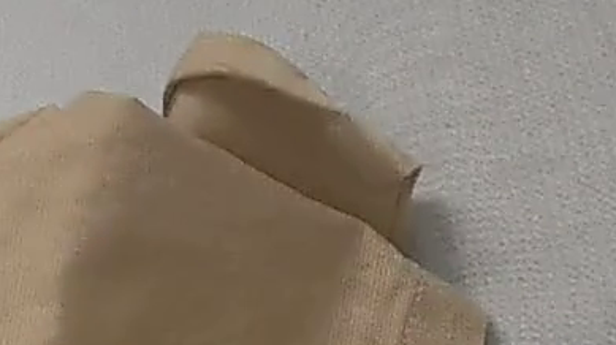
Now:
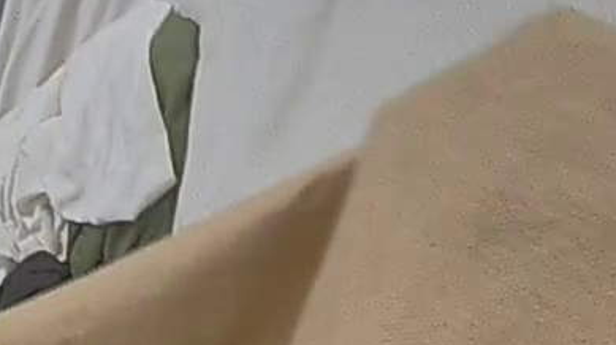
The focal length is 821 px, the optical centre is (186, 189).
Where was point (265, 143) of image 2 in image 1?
out of view
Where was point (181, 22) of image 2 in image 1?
out of view
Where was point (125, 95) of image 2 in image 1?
out of view
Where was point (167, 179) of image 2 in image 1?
out of view
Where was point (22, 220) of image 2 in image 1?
out of view
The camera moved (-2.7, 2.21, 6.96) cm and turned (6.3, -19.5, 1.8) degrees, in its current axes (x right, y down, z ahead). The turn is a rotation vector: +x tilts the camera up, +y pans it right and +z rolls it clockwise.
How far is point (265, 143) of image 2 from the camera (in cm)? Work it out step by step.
Same point in image 1: out of view, so can't triangulate
Depth ≈ 39.0 cm
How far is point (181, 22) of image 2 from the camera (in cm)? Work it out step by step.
Same point in image 1: out of view, so can't triangulate
Depth ≈ 51.5 cm
